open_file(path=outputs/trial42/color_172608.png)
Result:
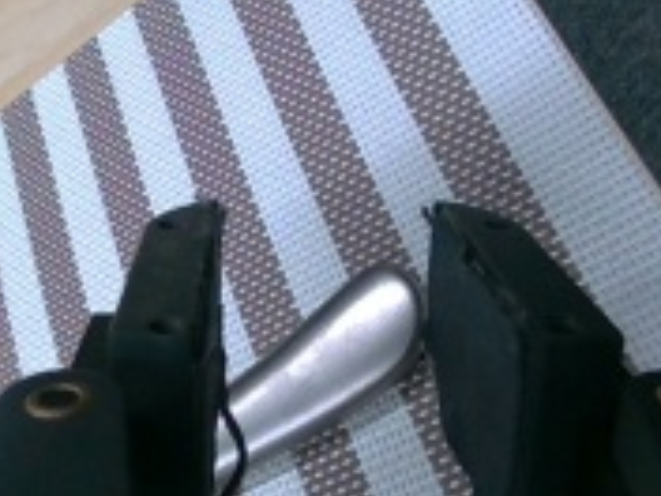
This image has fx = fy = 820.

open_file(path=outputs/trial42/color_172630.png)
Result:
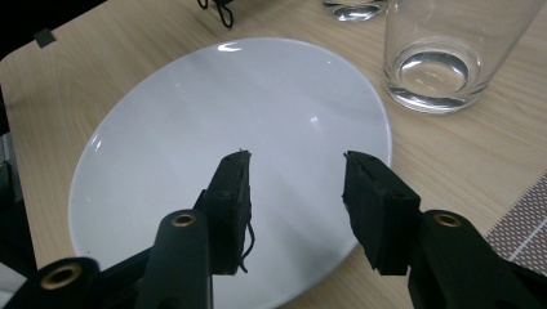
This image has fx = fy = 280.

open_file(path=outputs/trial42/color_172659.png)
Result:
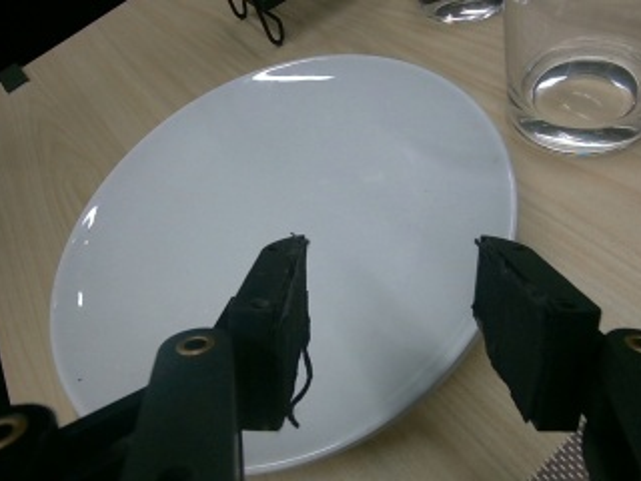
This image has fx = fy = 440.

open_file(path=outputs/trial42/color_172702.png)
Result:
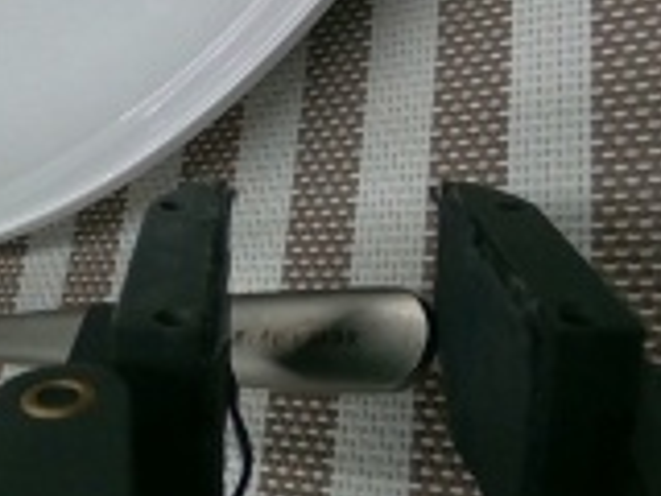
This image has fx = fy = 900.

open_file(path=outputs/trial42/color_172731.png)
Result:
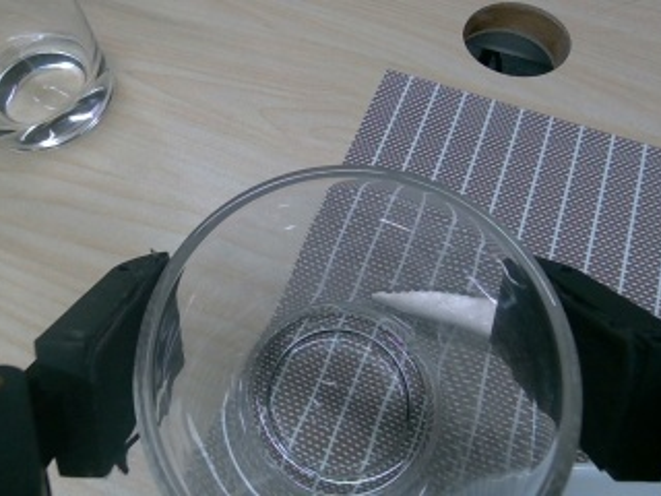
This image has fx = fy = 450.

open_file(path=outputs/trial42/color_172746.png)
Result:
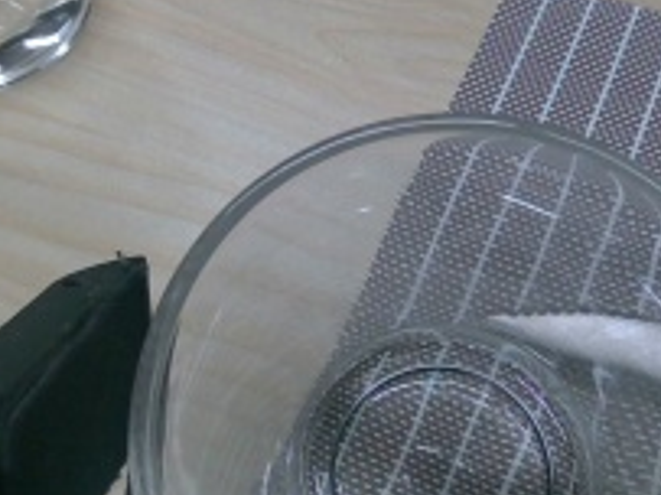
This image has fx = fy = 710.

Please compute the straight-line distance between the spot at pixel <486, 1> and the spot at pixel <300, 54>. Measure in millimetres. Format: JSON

{"answer_mm": 58}

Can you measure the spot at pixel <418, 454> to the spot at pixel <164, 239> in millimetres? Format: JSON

{"answer_mm": 86}

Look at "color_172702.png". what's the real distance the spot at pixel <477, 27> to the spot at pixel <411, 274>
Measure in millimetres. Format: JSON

{"answer_mm": 40}

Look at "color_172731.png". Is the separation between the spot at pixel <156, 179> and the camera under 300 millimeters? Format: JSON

{"answer": true}

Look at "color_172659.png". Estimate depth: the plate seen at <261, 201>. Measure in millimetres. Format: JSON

{"answer_mm": 217}

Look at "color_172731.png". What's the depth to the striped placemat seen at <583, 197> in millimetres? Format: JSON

{"answer_mm": 188}

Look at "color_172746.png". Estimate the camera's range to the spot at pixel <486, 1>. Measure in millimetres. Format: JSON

{"answer_mm": 209}

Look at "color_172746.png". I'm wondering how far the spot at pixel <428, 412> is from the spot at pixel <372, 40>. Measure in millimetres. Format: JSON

{"answer_mm": 110}

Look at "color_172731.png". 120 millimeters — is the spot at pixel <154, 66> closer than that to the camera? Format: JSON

{"answer": false}

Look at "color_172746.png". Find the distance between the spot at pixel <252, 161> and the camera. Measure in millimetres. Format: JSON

{"answer_mm": 195}

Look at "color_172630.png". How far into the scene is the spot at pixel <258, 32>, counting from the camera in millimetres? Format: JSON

{"answer_mm": 274}

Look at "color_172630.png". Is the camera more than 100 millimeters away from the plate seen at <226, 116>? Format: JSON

{"answer": true}

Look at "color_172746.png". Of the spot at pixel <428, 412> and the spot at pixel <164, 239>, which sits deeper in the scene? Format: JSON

{"answer": "spot at pixel <164, 239>"}

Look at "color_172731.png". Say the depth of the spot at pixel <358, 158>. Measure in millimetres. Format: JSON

{"answer_mm": 194}

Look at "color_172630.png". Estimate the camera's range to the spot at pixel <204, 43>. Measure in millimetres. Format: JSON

{"answer_mm": 283}

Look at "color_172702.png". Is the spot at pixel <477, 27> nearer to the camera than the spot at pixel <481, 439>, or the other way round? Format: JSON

{"answer": "spot at pixel <481, 439>"}

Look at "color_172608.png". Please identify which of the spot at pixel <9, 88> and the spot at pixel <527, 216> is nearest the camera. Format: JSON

{"answer": "spot at pixel <527, 216>"}

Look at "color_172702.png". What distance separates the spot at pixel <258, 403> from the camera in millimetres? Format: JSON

{"answer_mm": 133}

